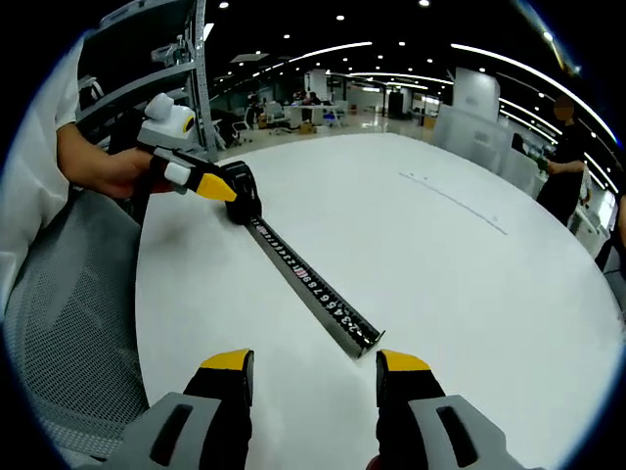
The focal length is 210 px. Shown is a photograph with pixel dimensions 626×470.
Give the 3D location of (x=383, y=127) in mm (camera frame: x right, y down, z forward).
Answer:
(1590, -2805, 4061)

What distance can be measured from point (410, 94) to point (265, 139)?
4154 millimetres

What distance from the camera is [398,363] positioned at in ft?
0.261

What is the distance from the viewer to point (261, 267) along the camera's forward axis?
231 millimetres

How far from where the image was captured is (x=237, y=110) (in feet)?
13.445

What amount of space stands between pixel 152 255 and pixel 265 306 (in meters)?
0.224

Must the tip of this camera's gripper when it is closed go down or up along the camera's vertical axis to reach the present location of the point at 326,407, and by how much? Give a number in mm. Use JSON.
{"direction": "down", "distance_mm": 59}

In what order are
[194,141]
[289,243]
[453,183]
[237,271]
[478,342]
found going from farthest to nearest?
[194,141]
[453,183]
[289,243]
[237,271]
[478,342]

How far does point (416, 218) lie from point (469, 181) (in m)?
0.329

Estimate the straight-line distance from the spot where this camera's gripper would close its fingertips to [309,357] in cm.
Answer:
4.2

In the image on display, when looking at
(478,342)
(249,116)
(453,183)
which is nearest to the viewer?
(478,342)

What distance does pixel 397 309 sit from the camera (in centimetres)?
18.5

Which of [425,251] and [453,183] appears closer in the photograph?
[425,251]

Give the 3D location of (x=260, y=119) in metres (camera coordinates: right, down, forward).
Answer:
(-1.347, -3.142, 4.257)

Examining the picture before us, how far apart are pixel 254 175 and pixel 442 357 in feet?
1.557

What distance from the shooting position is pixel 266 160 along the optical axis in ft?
1.734

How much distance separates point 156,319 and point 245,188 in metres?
0.211

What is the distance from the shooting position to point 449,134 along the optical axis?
809 millimetres

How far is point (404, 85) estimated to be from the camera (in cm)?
403.1

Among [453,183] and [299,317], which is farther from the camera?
[453,183]

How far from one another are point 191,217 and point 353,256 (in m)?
0.288

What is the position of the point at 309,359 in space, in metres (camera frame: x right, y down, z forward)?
(-0.005, 0.092, 0.153)

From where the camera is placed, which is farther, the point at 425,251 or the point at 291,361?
the point at 425,251

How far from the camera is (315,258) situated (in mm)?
240

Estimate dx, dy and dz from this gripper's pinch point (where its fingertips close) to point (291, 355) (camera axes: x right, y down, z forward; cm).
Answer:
(-2.4, 2.8, 3.0)

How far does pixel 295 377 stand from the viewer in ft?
0.464

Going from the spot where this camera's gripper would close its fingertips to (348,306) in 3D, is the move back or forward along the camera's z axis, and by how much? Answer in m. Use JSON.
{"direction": "forward", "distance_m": 0.053}
